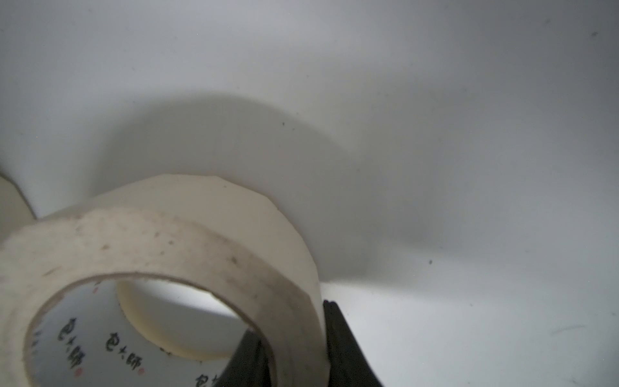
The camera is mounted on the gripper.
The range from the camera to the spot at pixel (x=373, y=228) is 4in.
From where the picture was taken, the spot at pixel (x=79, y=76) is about 3in away.
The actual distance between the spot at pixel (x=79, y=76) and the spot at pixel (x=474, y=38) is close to 6in.
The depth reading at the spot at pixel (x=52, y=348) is 3in.
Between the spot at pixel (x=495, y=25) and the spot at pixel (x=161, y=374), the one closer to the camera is the spot at pixel (x=495, y=25).
